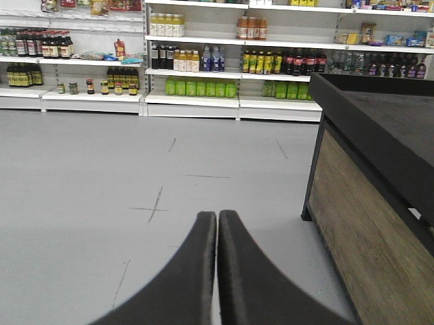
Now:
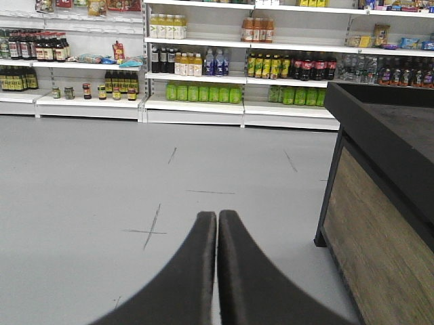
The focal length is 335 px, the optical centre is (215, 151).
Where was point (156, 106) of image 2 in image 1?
[156, 100]
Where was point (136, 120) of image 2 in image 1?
[137, 114]
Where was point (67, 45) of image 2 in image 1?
[71, 43]
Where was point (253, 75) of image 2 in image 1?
[248, 71]
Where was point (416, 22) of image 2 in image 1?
[400, 20]
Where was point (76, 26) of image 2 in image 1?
[79, 25]
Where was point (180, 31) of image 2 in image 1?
[178, 29]
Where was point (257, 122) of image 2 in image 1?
[251, 115]
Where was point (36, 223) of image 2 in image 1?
[50, 202]
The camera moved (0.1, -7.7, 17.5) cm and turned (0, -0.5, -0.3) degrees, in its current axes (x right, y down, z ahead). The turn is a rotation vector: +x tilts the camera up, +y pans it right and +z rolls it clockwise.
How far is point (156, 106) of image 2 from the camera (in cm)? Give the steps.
Match in image 1: (156, 100)
Lens distortion: small
With the camera's turn undone = (156, 100) rotated by (0, 0.5, 0.3) degrees = (159, 100)
Disparity in y = 100 - 106 = -6 px, too small to triangulate
Estimated depth ≈ 293.0 cm
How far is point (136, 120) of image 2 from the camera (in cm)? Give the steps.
Match in image 1: (137, 114)
Lens distortion: small
With the camera's turn undone = (137, 114) rotated by (0, 0.5, 0.3) degrees = (140, 114)
Disparity in y = 114 - 120 = -6 px, too small to triangulate
Estimated depth ≈ 298.9 cm
